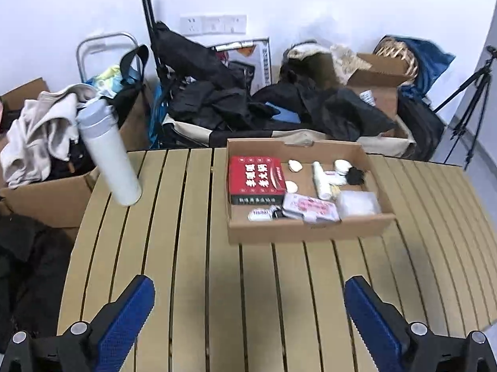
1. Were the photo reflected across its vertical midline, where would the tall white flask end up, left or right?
right
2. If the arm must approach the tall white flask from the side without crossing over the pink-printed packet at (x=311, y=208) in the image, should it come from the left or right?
left
